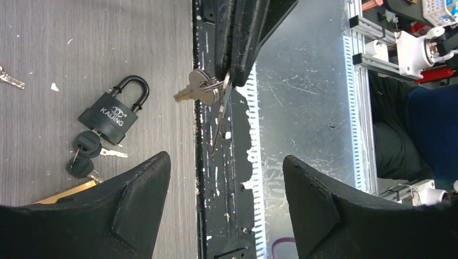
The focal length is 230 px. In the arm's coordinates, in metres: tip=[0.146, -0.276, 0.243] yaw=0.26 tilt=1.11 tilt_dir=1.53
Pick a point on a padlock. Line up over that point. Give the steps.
Padlock: pixel (108, 118)
Where the gripper would land: (145, 162)
Error right in the image ≈ -0.055 m
Error up in the image ≈ 0.055 m
Image right, in the arm's axes = (cos(yaw), sin(yaw)) = (cos(0.26), sin(0.26)) = (0.966, 0.257)
Image up, in the arm's axes = (-sin(yaw), cos(yaw)) = (-0.257, 0.966)
Move = error right · image right + error up · image up = -0.055 · (0.966, 0.257) + 0.055 · (-0.257, 0.966) = (-0.067, 0.039) m
Target = tip + move = (0.146, -0.276) + (-0.067, 0.039) = (0.079, -0.237) m
Distance to move = √((-0.067)² + 0.039²) = 0.078 m
Lined up before moving (within 0.02 m)? 0.078 ≥ 0.02, so no
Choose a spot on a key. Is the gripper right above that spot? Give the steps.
Key: pixel (21, 84)
Where the gripper would land: (145, 162)
Error right in the image ≈ -0.148 m
Error up in the image ≈ 0.088 m
Image right, in the arm's axes = (cos(yaw), sin(yaw)) = (cos(0.26), sin(0.26)) = (0.966, 0.257)
Image up, in the arm's axes = (-sin(yaw), cos(yaw)) = (-0.257, 0.966)
Move = error right · image right + error up · image up = -0.148 · (0.966, 0.257) + 0.088 · (-0.257, 0.966) = (-0.166, 0.047) m
Target = tip + move = (0.146, -0.276) + (-0.166, 0.047) = (-0.020, -0.229) m
Distance to move = √((-0.166)² + 0.047²) = 0.173 m
Lined up (within 0.02 m)? 0.173 ≥ 0.02, so no
